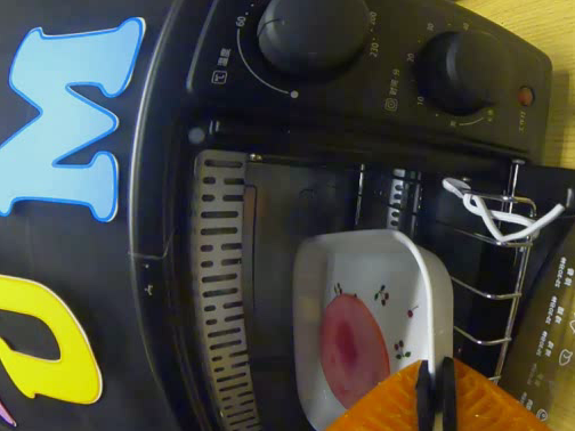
> Guess how far the point at (569, 172) is from the lens.
107 mm
> Straight-line distance, the point at (569, 172) to the point at (294, 116)?
104 mm
> Is the point at (453, 3) set back farther from the camera than the point at (495, 21)?
no
> Estimate how far from the lens the point at (451, 2) is.
116 mm
> From the camera, how far is the point at (502, 178)?
137 mm
